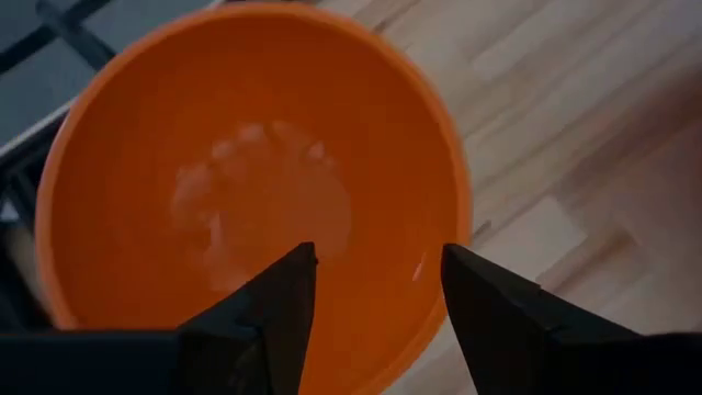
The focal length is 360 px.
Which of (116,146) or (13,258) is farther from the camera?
(13,258)

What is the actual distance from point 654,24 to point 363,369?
1.144 feet

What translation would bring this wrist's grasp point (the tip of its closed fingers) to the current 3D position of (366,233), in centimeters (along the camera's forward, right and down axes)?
(12.6, -0.1, 0.2)

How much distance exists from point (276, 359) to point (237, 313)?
1.2 centimetres

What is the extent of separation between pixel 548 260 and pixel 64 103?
15.23 inches

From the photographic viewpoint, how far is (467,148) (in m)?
0.28

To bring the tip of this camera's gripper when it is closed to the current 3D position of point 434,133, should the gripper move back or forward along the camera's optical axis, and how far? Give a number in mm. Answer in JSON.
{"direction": "forward", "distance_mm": 78}

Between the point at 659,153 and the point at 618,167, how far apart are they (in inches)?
1.36

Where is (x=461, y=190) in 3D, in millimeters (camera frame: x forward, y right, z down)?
(179, 54, -6)

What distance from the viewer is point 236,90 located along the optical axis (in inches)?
8.82

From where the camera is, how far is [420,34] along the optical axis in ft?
0.96

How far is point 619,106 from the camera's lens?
278mm

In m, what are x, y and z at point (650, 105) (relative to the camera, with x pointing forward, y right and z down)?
(0.277, 0.235, -0.075)

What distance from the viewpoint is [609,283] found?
0.852 feet

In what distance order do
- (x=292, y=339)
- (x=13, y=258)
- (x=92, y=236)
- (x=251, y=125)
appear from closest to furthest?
(x=292, y=339) < (x=92, y=236) < (x=251, y=125) < (x=13, y=258)

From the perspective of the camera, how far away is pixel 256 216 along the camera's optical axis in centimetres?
23.5

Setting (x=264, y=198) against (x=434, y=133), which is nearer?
(x=434, y=133)

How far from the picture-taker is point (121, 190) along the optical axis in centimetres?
19.9

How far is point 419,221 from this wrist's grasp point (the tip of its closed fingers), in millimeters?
98

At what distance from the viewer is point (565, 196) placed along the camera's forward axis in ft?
0.89

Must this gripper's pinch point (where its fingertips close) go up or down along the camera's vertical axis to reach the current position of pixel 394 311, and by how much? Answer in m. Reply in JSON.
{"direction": "down", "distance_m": 0.041}

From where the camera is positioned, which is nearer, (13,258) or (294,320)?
(294,320)

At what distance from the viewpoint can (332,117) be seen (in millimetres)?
235

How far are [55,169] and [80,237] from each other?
0.122 feet

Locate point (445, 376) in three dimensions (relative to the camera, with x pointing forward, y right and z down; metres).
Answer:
(0.255, 0.066, 0.127)

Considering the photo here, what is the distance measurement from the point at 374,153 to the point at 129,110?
0.466 ft

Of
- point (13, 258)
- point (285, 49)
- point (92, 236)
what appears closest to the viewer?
point (92, 236)
